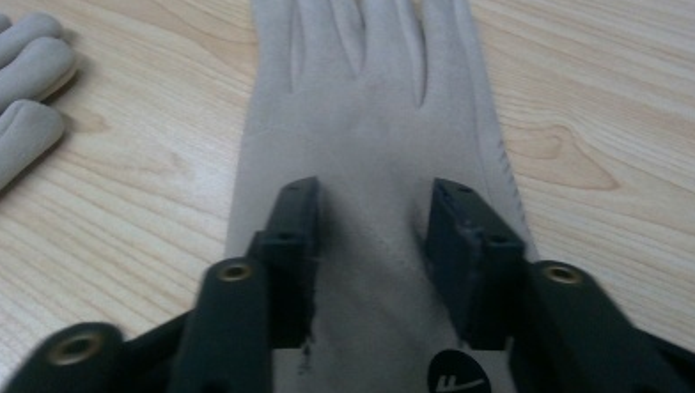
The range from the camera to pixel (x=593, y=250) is 0.114 meters.
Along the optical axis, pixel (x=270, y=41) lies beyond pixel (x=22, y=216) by 0.028 meters.
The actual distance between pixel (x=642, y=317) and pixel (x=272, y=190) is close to 0.105 meters.
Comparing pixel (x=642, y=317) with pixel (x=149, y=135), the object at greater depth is pixel (x=149, y=135).
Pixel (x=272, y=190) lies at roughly 0.101 meters from the camera.
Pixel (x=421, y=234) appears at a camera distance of 0.090 meters.
